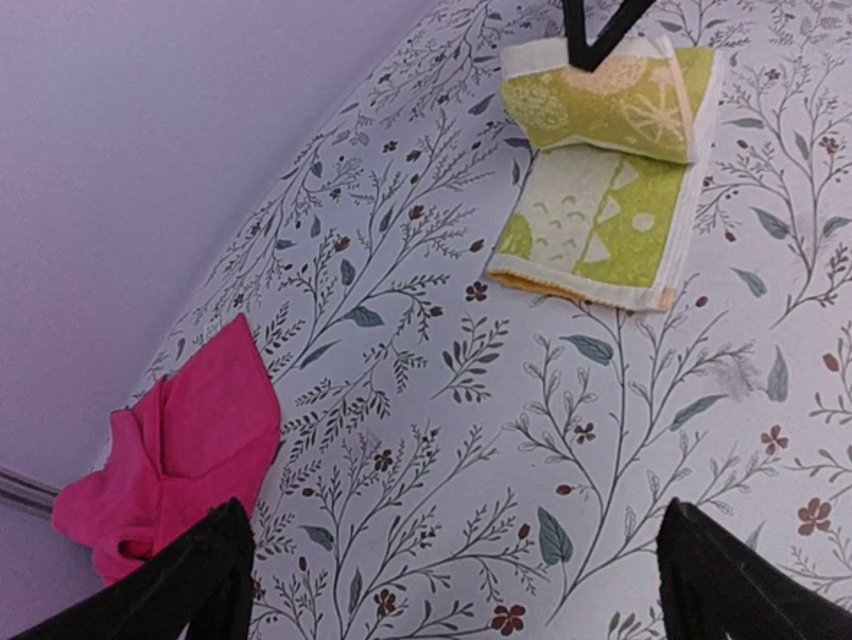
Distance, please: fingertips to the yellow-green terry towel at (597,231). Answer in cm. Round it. Distance is 25 centimetres.
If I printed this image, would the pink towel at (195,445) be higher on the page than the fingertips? Yes.
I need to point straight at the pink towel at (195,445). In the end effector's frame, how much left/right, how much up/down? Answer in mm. You'd move 226 millimetres to the left and 198 millimetres down.
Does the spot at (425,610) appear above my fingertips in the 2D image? No.
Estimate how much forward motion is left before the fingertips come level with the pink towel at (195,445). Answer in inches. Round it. 8 inches from the fingertips.
